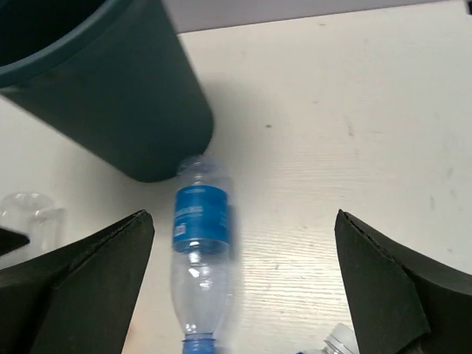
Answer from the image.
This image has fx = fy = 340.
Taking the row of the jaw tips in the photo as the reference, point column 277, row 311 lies below it.
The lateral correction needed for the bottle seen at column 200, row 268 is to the left.
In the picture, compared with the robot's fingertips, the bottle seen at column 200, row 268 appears lower.
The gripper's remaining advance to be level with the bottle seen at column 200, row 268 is 7.5 centimeters.
